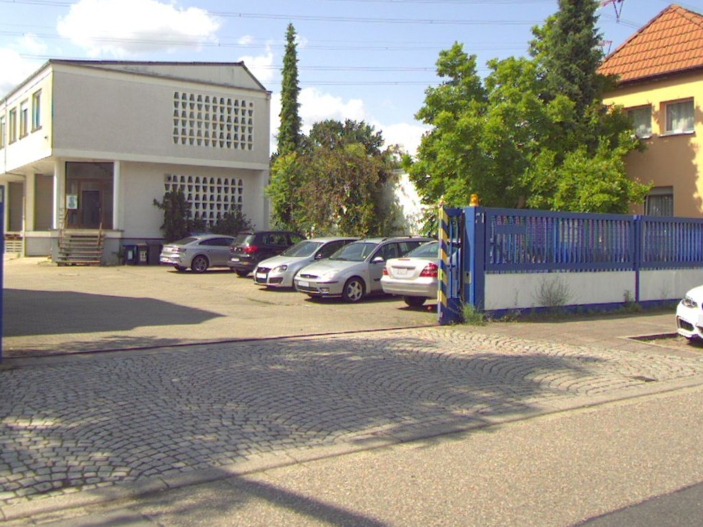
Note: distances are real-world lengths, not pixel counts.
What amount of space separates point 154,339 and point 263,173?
84.8ft

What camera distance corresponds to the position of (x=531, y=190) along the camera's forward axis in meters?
18.8

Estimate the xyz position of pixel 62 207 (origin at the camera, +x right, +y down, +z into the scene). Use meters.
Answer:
(-13.39, -2.46, 29.78)

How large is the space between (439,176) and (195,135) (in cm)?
1608

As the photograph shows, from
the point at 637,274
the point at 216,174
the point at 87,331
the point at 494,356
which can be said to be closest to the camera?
the point at 494,356

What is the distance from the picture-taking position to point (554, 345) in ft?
32.3

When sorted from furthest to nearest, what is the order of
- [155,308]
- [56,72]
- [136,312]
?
[56,72] > [155,308] > [136,312]

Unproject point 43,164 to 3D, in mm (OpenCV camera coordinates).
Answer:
(-16243, -4988, 33585)

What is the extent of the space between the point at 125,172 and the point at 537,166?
63.4ft

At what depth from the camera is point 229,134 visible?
33.0 meters

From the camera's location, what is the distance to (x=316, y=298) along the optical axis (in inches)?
658

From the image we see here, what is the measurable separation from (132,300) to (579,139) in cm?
1260

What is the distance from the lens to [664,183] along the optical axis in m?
22.4

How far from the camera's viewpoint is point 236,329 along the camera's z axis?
34.3 ft

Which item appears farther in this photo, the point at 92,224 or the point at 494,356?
the point at 92,224

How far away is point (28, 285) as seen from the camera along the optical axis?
17.5 m

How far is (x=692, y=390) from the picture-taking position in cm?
768

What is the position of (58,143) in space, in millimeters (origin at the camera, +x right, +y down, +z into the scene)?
(-12556, -4921, 27444)

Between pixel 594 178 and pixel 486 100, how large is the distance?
6247 millimetres

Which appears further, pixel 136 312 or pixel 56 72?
pixel 56 72

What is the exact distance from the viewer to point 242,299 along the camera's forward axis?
53.0 ft

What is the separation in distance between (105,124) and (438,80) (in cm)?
1518

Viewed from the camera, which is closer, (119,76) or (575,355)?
(575,355)
